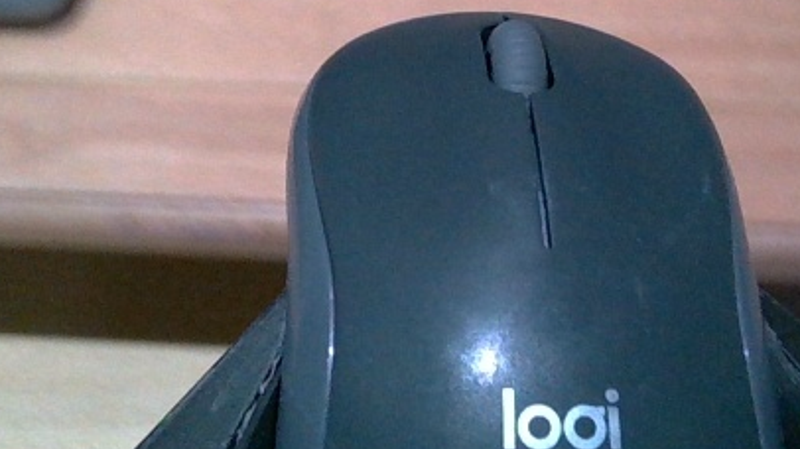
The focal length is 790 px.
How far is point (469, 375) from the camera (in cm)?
7.4
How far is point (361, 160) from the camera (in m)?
0.09
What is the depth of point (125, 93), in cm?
21.4
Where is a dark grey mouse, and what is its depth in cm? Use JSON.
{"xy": [529, 408], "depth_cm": 7.3}
